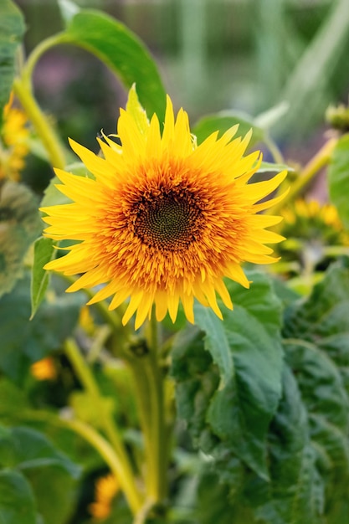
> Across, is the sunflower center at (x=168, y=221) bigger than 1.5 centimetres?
yes
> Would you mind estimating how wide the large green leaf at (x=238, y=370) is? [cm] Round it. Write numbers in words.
seven centimetres
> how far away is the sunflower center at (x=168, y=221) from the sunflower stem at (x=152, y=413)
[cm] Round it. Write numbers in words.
twenty-two centimetres
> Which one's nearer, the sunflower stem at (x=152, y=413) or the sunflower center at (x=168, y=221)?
the sunflower center
